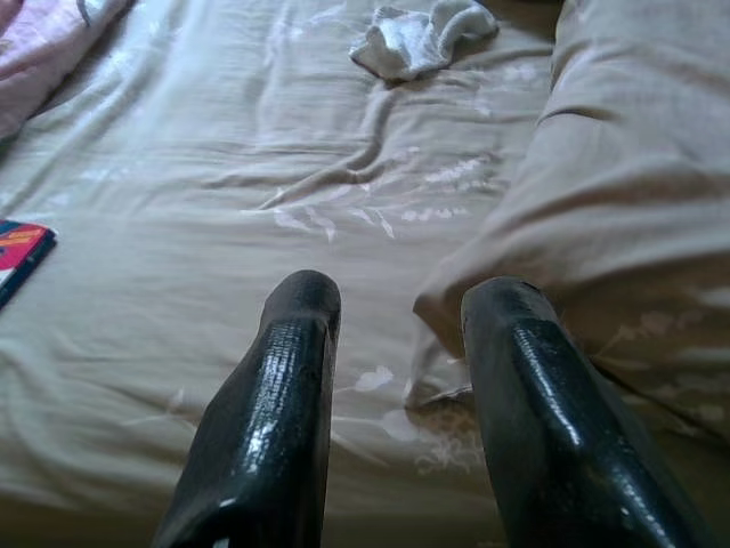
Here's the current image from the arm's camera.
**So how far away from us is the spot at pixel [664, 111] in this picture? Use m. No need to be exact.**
0.37 meters.

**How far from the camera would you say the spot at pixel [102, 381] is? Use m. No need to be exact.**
0.36 meters.

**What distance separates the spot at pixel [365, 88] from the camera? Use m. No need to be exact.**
0.60 meters.

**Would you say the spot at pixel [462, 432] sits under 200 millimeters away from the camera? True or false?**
False.

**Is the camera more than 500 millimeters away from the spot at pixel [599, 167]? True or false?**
False.

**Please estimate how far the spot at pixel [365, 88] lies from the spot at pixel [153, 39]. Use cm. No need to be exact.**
34 centimeters.

